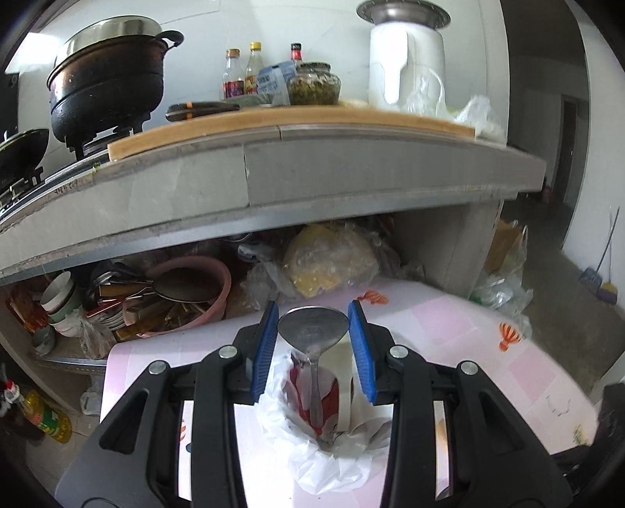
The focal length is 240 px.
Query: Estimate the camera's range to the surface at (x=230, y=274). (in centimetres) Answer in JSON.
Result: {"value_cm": 53.4}
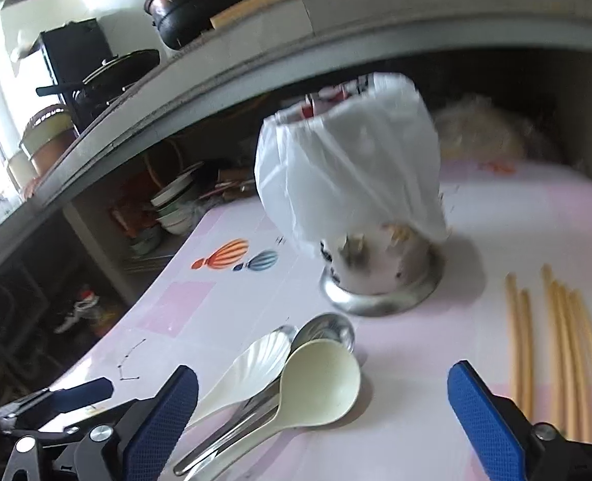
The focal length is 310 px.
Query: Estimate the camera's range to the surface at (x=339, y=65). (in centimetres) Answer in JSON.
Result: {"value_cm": 37.5}
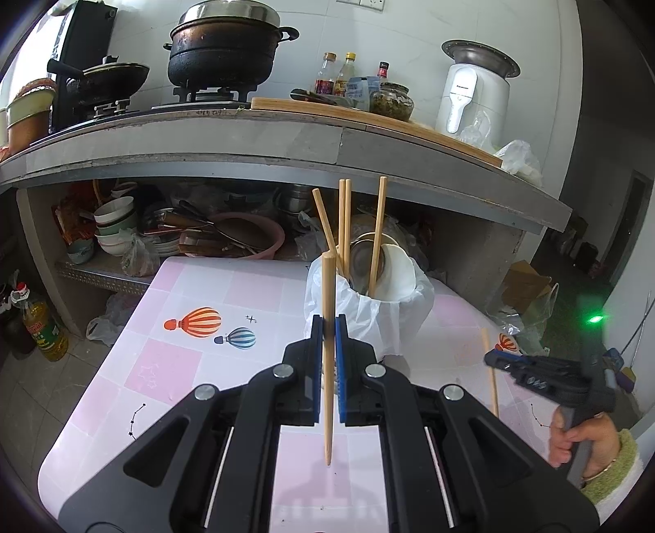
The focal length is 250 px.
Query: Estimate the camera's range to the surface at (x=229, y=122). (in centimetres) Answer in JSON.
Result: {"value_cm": 29.7}
